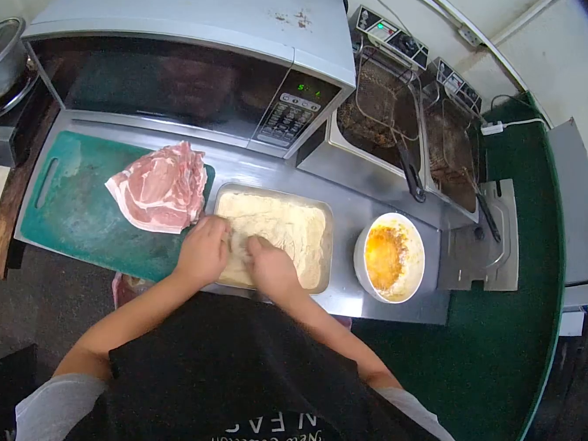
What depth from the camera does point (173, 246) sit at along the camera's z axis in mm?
478

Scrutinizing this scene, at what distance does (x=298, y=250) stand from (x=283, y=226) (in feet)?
0.201

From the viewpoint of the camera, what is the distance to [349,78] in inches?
13.90

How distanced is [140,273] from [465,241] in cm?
85.5

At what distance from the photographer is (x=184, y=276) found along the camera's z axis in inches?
15.46

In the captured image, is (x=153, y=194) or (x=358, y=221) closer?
(x=153, y=194)

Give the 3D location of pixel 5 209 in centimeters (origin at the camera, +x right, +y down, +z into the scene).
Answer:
(-71.3, -4.5, 37.9)

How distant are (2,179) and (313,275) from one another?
0.823m

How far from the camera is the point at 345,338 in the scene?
1.300 ft

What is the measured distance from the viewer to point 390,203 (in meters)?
0.760

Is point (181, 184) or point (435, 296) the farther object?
point (435, 296)

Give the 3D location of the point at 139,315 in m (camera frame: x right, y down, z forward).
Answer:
(-0.203, 0.129, 0.302)

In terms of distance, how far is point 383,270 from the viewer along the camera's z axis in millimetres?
642

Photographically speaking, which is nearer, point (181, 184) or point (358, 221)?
point (181, 184)

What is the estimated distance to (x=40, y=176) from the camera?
37.9 centimetres

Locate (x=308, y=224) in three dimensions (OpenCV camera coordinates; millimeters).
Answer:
(31, 9, 585)

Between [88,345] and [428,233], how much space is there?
863 millimetres

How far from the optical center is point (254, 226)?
21.10 inches

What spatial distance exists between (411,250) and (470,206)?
0.269m

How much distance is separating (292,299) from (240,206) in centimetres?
22.0

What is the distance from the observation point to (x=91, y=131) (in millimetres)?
454
